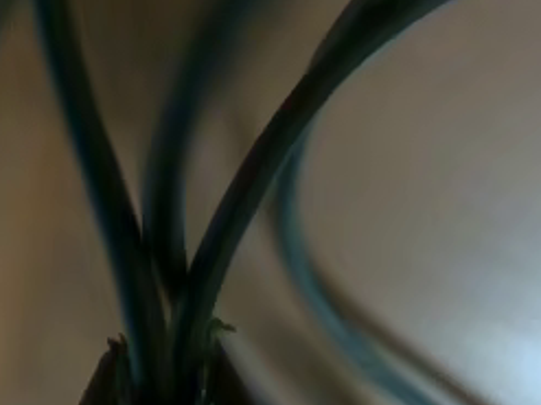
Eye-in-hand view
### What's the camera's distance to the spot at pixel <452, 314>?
about 15.1 cm

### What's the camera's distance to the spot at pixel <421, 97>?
about 14.1 cm

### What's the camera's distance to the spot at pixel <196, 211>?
about 15.3 cm

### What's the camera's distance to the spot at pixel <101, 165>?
about 15.1 cm

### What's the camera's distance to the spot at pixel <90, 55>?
about 14.8 cm

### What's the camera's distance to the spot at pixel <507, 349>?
about 15.0 cm

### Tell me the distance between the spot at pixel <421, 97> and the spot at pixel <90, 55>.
about 6.8 cm

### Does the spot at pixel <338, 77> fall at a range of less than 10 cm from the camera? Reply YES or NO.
NO

